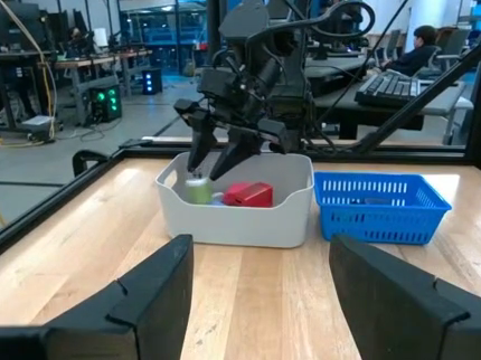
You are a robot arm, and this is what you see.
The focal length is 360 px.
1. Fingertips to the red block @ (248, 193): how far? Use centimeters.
38.7 centimetres.
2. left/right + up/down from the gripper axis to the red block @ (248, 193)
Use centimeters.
Right 1.9 centimetres, then down 12.9 centimetres.
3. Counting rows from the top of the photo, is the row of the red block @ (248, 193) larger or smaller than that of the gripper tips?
Smaller.
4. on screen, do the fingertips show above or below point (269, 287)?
Above.
